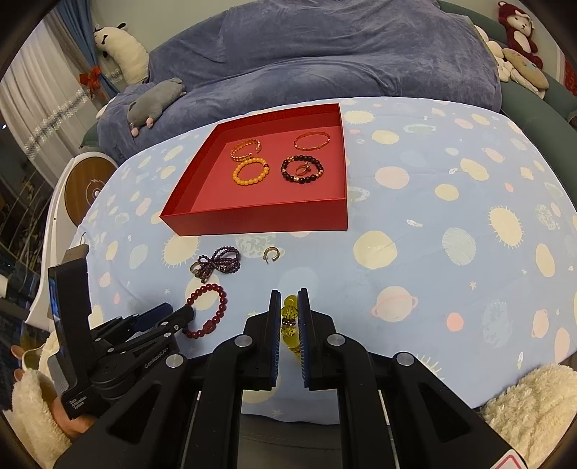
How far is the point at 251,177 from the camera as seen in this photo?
335mm

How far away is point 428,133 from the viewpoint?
0.309m

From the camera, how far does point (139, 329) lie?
192 mm

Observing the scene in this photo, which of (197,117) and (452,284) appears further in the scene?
(197,117)

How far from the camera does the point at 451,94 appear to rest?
0.614 metres

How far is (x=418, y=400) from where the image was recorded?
4.4 cm

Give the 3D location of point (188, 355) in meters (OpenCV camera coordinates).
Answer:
(-0.110, 0.122, 0.202)

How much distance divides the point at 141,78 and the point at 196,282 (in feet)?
6.293

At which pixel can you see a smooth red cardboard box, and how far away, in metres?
[252,217], 0.242 metres

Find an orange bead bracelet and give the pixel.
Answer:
(251, 172)

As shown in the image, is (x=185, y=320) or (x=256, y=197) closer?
(x=185, y=320)

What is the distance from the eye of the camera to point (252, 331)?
0.087 m

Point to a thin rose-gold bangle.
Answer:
(311, 141)

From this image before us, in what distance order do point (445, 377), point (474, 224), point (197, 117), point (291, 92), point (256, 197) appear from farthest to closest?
point (197, 117)
point (291, 92)
point (256, 197)
point (474, 224)
point (445, 377)

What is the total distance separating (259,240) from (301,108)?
0.840 ft

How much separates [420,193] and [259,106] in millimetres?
822

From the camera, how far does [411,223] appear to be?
226 mm

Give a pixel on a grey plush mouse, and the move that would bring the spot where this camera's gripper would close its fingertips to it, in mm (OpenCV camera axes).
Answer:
[155,99], offset (-751, -838, 762)

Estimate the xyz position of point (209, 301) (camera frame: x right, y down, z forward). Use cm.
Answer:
(-9.0, 6.6, 23.5)

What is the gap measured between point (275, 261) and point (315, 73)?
88.9 centimetres

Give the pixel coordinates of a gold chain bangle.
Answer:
(246, 149)

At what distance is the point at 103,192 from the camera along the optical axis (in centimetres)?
53.2

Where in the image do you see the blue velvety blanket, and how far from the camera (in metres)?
[325, 54], 0.867 metres
